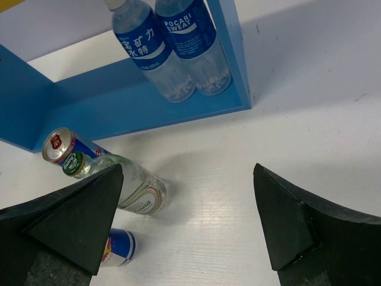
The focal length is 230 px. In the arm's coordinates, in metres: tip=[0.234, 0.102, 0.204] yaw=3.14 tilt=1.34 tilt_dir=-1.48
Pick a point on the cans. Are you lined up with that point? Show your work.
Cans: at (62, 146)
Where the gripper would land if lowered straight down: (247, 214)
Gap right in the picture ≈ -0.215 m
Gap up in the picture ≈ 0.081 m
Picture right, in the arm's axes = (cos(yaw), sin(yaw)) = (cos(3.14), sin(3.14)) = (-1.000, 0.002)
Picture up, in the arm's axes = (-sin(yaw), cos(yaw)) = (-0.002, -1.000)
Move = gap right · picture right + gap up · picture up = -0.215 · (-1.000, 0.002) + 0.081 · (-0.002, -1.000) = (0.215, -0.081) m
Target = tip + move = (0.234, 0.102) + (0.215, -0.081) = (0.449, 0.021) m
Length of the move = √(0.215² + (-0.081)²) = 0.230 m
Lined up (within 0.02 m)? 0.230 ≥ 0.02, so no
